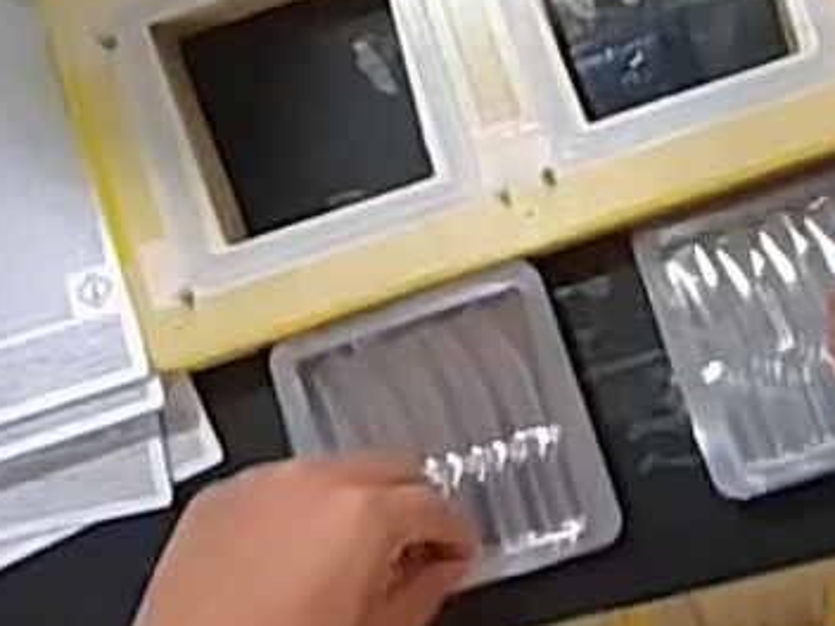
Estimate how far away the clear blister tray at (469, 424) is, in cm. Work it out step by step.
Endpoints: (394, 305), (491, 585)
Real size ≈ 10.6 cm
Apparent size = √((491 - 394)² + (585 - 305)²) = 296 px
Focal length ≈ 1440 px
Distance = focal length · real size / apparent size = 1440 · 10.6 / 296 = 51.6 cm
